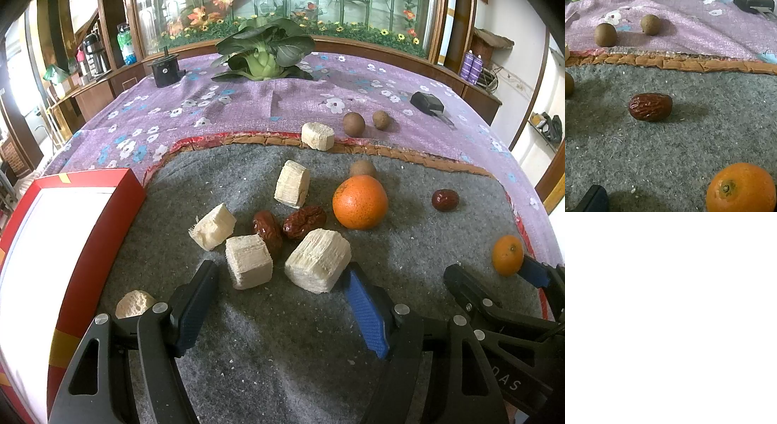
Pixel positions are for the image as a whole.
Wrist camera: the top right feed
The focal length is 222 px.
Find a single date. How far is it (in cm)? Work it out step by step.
Pixel: (650, 107)
Edge pixels: (628, 107), (672, 107)
Size in the image = 672 − 628 = 44 px
True size ≈ 2.9 cm
Depth = focal length × true size ÷ size in the image = 222 × 2.9 ÷ 44 = 14.6 cm
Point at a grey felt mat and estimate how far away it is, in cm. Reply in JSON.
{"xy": [680, 134], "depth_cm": 14.1}
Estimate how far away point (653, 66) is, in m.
0.174
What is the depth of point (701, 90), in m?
0.161
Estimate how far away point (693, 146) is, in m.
0.135
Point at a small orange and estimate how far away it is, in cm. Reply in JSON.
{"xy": [740, 197], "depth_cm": 8.7}
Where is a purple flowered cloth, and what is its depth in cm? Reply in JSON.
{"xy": [752, 37], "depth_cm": 22.3}
